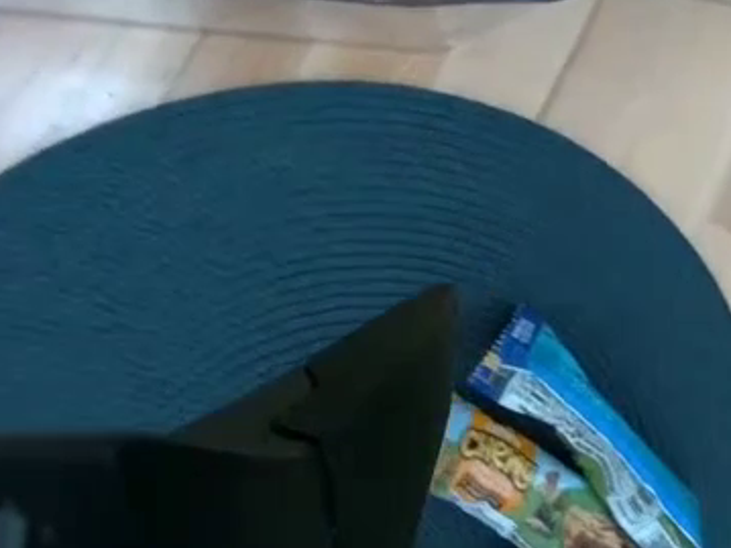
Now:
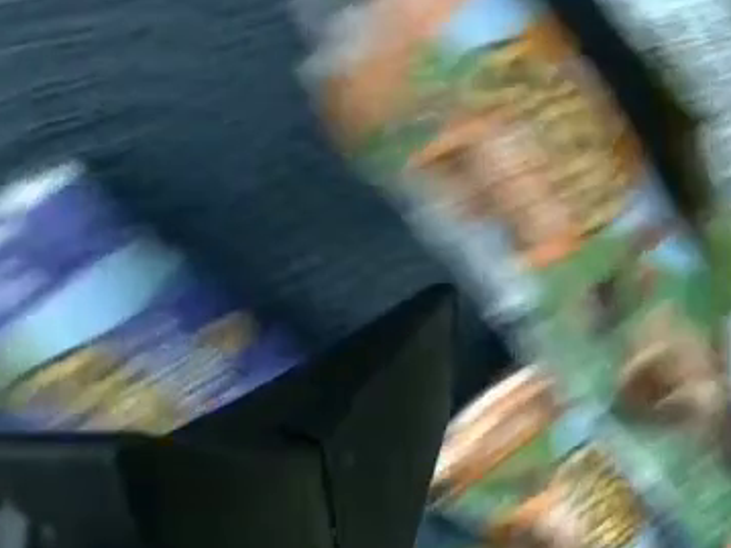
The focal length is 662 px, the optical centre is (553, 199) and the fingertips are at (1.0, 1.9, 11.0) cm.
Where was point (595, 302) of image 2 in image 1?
[540, 520]
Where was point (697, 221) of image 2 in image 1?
[572, 463]
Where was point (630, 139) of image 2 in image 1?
[527, 444]
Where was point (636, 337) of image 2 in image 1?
[566, 525]
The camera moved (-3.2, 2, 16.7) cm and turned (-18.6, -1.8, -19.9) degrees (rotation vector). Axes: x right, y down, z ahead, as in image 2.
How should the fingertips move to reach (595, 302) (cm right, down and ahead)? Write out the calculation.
Match in image 1: (540, 520)
Lens distortion: small
With the camera's turn undone = (540, 520) rotated by (18.6, 1.8, 19.9) degrees = (497, 270)
Disparity in x = 497 - 595 = -98 px
Pixels from centre = 497 - 553 = -56 px
Depth = (focal length * move right - pixels from centre * move ahead) / disparity = (662 * (-3.2) - (-56) * 16.7) / (-98) = (-2118.4 - (-935.2)) / (-98) = -1183.2 / (-98) = 12.1 cm
Right of the camera = (x - centre x) * depth / focal length = (595 - 553) * 12.1 / 662 = 0.8 cm
Down from the camera = (y - centre y) * depth / focal length = (302 - 199) * 12.1 / 662 = 1.9 cm
Offset = (right, down, depth) - fingertips = (0.8, 1.9, 12.1) - (1.0, 1.9, 11.0) = (-0.2, 0.0, 1.1) cm
Between the fingers? maybe
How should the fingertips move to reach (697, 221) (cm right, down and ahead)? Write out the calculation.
Match in image 1: (572, 463)
Lens distortion: small
With the camera's turn undone = (572, 463) rotated by (18.6, 1.8, 19.9) degrees = (541, 234)
Disparity in x = 541 - 697 = -156 px
Pixels from centre = 541 - 553 = -12 px
Depth = (focal length * move right - pixels from centre * move ahead) / disparity = (662 * (-3.2) - (-12) * 16.7) / (-156) = (-2118.4 - (-200.4)) / (-156) = -1918 / (-156) = 12.3 cm
Right of the camera = (x - centre x) * depth / focal length = (697 - 553) * 12.3 / 662 = 2.7 cm
Down from the camera = (y - centre y) * depth / focal length = (221 - 199) * 12.3 / 662 = 0.4 cm
Offset = (right, down, depth) - fingertips = (2.7, 0.4, 12.3) - (1.0, 1.9, 11.0) = (1.7, -1.5, 1.3) cm
Between the fingers? no
